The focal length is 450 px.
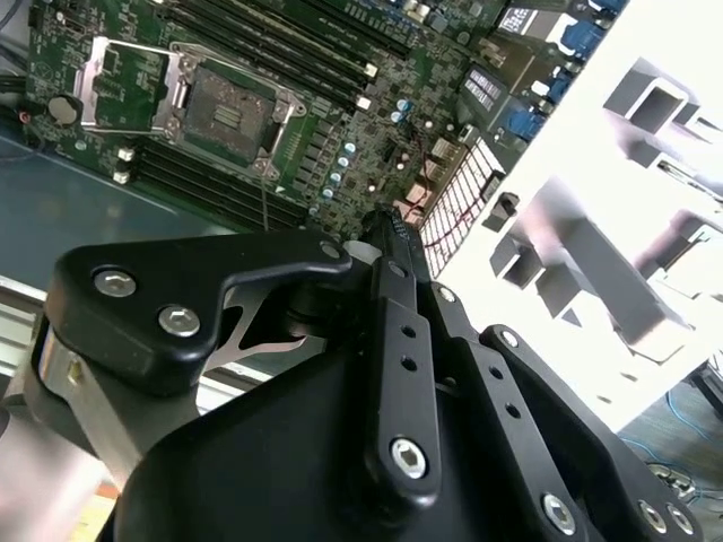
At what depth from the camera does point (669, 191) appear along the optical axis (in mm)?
365

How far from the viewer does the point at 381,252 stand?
0.143 meters

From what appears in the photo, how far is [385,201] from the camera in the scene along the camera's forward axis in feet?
1.195

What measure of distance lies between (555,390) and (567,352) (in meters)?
0.409

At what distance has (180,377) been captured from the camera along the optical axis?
0.234 feet

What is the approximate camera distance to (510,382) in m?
0.095

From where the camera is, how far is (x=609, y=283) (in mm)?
325

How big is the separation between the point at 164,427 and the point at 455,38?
0.309m

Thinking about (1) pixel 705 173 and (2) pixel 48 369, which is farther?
(1) pixel 705 173

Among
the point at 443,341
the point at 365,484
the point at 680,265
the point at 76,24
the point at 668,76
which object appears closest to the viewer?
the point at 365,484

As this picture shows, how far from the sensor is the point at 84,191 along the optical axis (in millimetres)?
338

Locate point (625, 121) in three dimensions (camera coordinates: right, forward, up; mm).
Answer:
(203, 339, 112)

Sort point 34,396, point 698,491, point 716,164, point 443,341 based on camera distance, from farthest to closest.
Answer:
point 698,491 > point 716,164 > point 443,341 > point 34,396

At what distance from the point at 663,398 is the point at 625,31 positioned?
6.124 ft

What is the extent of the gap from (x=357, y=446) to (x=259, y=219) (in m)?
0.329

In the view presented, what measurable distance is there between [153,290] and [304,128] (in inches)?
11.04

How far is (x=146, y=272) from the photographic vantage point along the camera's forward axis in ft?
0.265

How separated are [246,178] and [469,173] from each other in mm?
178

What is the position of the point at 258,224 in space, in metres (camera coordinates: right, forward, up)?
(-0.086, 0.379, 0.037)

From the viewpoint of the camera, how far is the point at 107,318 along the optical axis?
0.069 meters

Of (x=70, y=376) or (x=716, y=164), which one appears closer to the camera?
(x=70, y=376)

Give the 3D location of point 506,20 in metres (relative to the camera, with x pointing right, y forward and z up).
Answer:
(0.097, 0.294, 0.164)

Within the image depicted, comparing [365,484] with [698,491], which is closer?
[365,484]
